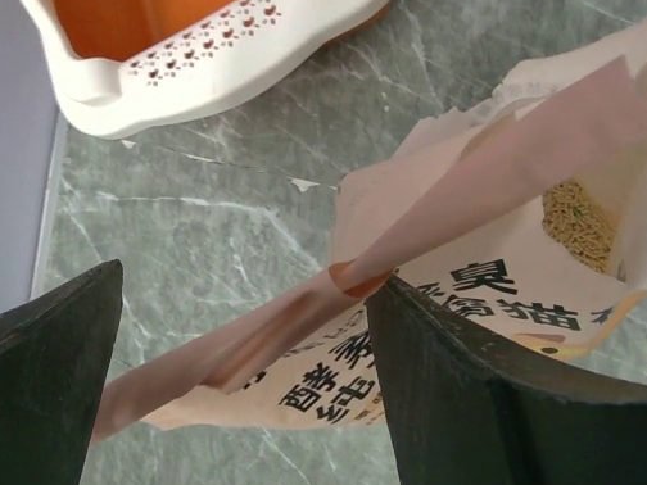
<question>Which direction of camera yaw, left or right, would take the litter box @ [172, 13] farther from the middle of the image?</question>
<answer>Right</answer>
<question>In a right-to-left scan of the image, is the bag @ [529, 186] met after or before the midpoint?</question>
<answer>Before</answer>
<question>In standard image coordinates, is the x value of the bag @ [529, 186] greater than half the image width?</question>
<answer>Yes</answer>
